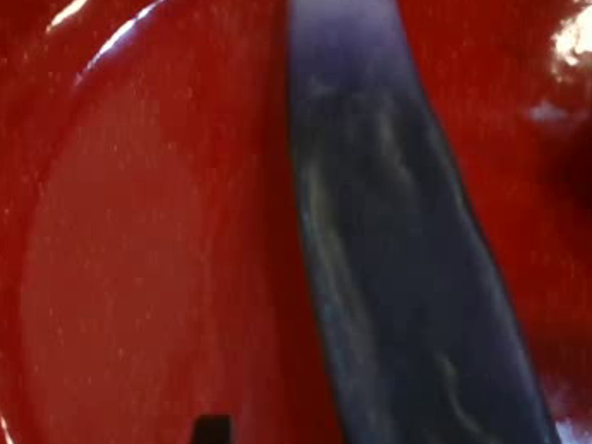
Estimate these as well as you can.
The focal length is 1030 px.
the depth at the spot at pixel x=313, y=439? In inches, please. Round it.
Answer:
Depth: 9 inches.
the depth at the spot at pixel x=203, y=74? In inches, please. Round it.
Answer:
Depth: 10 inches.
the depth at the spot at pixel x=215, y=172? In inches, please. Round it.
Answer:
Depth: 10 inches.
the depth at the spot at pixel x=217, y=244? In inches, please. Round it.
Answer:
Depth: 10 inches.
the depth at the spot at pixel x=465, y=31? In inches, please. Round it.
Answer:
Depth: 10 inches.
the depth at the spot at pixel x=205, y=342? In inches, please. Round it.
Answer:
Depth: 9 inches.
